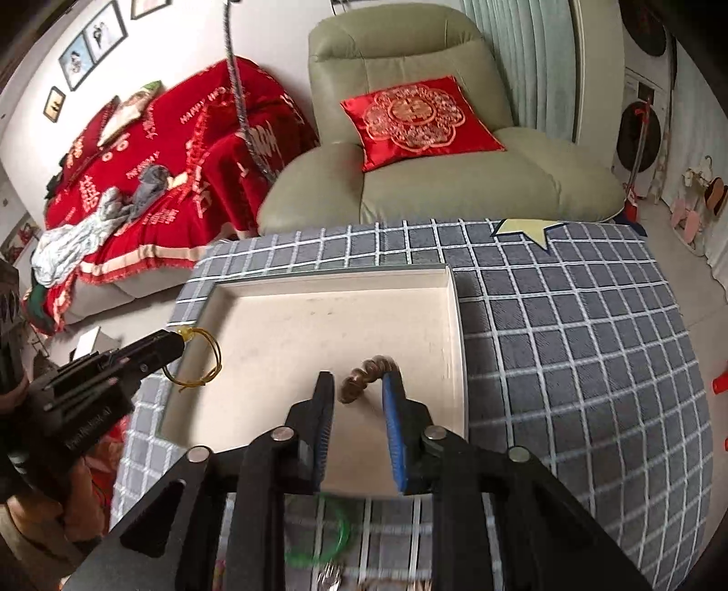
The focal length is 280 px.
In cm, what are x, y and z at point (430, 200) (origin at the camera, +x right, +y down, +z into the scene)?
(15.7, -23.4, 55.0)

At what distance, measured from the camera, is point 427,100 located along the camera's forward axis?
66.1 centimetres

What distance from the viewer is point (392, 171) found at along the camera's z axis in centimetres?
65.8

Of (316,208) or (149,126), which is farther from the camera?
(149,126)

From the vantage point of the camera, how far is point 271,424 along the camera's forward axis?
0.783 ft

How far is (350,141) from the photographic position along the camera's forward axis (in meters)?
0.89

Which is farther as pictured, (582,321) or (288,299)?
(288,299)

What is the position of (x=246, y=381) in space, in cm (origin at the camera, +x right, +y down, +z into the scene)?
(-11.5, 7.5, 27.1)

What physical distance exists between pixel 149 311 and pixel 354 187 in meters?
1.37

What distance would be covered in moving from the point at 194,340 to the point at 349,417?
20.3 centimetres

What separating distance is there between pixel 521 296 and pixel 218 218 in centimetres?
85.4

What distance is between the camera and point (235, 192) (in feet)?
2.42

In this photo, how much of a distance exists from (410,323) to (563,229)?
272 mm

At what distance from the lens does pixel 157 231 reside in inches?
33.61

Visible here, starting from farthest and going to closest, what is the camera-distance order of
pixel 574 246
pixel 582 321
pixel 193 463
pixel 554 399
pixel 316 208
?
pixel 316 208 > pixel 574 246 > pixel 582 321 > pixel 554 399 > pixel 193 463

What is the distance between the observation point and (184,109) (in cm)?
94.4

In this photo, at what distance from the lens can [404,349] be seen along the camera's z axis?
10.17 inches

